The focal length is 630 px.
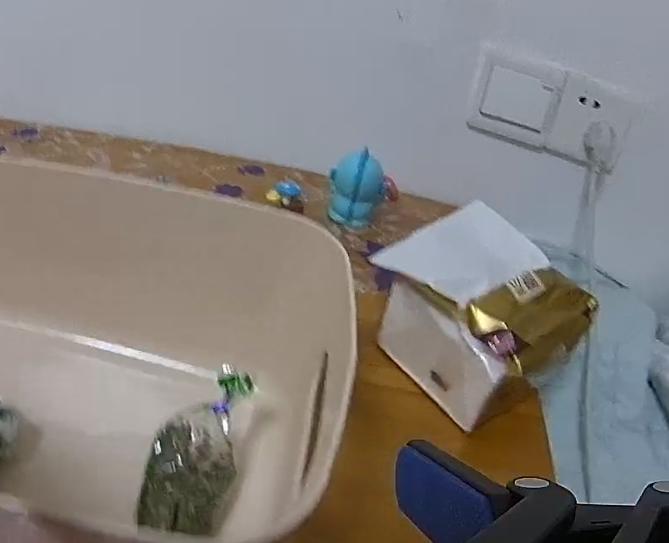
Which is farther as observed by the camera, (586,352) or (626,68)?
(626,68)

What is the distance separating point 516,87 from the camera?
1.979ft

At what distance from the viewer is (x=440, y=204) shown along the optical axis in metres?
0.667

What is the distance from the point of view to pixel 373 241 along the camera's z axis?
0.576m

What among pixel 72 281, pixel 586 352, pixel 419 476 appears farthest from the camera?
pixel 586 352

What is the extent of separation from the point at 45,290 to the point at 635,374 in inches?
19.20

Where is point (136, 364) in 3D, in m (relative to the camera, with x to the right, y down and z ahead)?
(-0.121, 0.058, 0.374)

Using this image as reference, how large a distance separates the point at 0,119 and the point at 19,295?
0.374 m

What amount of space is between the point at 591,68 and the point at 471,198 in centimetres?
19.5

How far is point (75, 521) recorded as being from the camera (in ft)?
0.533

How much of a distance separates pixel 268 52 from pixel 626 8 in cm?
37.0

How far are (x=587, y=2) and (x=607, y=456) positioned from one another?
0.418m

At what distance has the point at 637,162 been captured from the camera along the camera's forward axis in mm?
638

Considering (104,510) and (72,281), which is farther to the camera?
(72,281)

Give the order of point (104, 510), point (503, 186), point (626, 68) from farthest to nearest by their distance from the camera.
point (503, 186) > point (626, 68) > point (104, 510)

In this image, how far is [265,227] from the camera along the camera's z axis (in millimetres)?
340

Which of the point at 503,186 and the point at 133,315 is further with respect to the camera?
the point at 503,186

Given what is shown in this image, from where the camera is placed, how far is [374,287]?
1.688 feet

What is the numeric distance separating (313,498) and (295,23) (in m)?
0.505

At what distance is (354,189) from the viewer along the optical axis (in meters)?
0.563

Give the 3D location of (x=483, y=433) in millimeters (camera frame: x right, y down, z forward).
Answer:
(101, 105, 404)

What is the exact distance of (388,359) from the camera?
44.3 centimetres

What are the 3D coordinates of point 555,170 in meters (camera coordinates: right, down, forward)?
(0.243, -0.109, 0.652)
